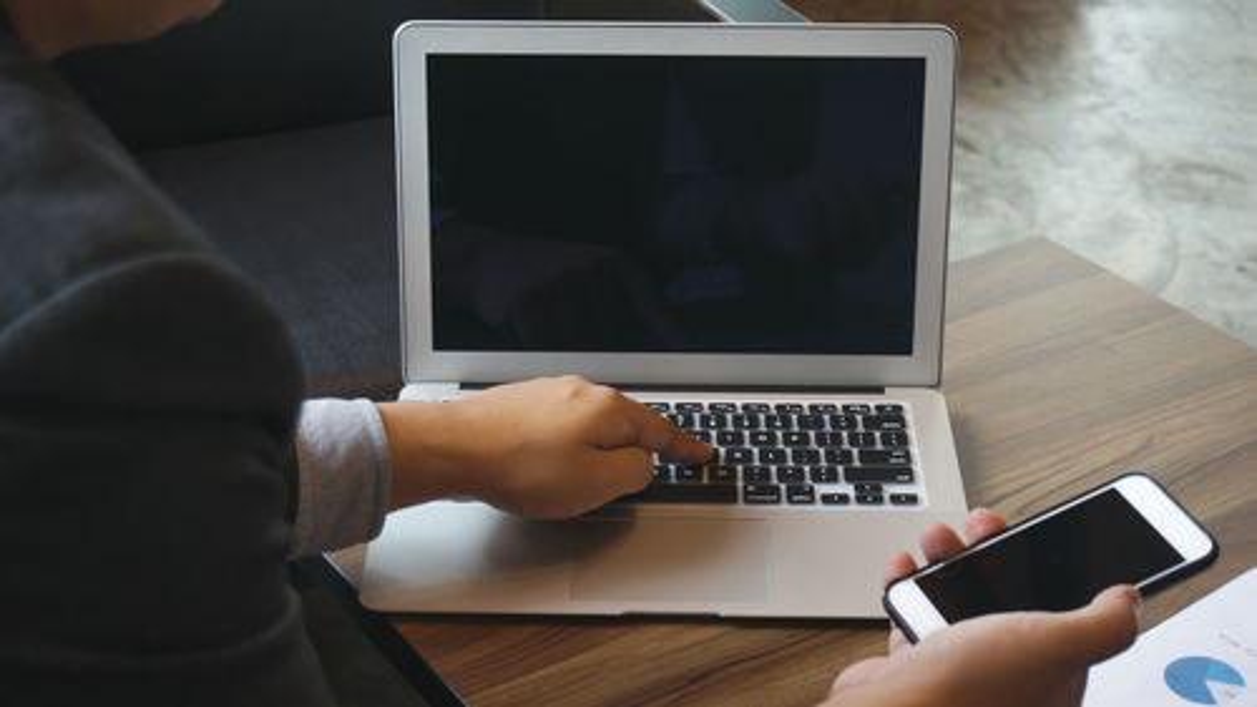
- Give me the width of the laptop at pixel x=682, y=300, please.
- 32.7 centimeters
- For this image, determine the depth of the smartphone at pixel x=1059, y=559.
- 97.2 centimeters
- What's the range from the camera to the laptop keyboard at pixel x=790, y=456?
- 110.4 centimeters
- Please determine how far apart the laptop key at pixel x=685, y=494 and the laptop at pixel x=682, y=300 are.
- 12.9 centimeters
